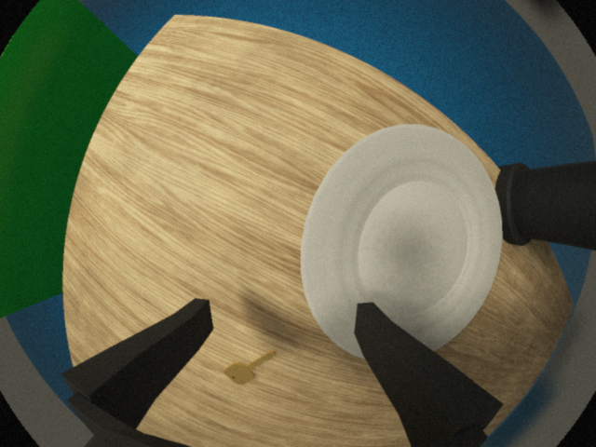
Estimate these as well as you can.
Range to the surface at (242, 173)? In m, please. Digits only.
0.144
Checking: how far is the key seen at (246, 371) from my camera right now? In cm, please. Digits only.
15.1
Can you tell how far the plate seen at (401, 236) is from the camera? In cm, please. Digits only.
14.5
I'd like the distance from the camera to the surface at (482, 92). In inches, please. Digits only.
30.0
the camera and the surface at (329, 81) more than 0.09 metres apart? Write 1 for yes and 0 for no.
1
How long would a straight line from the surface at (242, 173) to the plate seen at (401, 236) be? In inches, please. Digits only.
4.9
